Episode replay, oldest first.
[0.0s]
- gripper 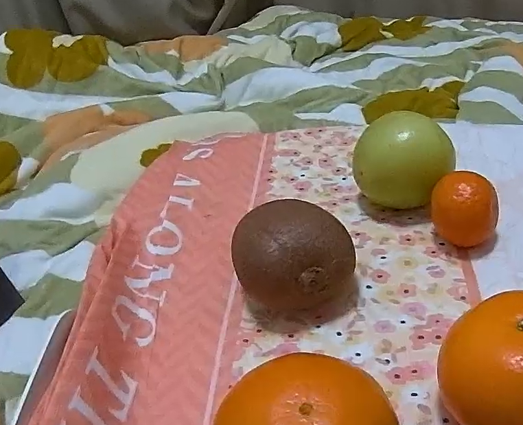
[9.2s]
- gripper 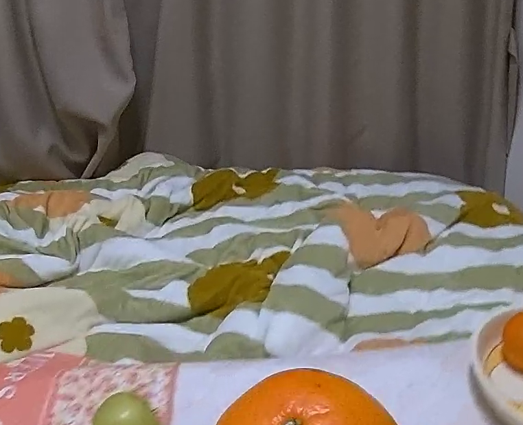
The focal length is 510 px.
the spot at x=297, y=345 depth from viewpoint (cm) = 70.5
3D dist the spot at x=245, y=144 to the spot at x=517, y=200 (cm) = 82.4
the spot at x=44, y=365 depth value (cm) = 45.0
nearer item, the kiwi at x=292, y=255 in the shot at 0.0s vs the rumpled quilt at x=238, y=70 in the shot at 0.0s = kiwi
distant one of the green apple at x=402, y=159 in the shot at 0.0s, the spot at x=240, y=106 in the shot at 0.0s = spot at x=240, y=106 in the shot at 0.0s
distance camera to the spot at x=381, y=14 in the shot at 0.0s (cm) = 137.7
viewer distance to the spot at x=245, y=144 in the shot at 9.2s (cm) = 154.8
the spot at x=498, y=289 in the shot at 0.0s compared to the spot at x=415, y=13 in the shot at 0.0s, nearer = spot at x=498, y=289 in the shot at 0.0s
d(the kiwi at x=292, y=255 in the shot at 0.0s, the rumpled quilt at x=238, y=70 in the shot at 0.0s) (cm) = 78.2
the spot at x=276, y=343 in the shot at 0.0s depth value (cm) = 21.1
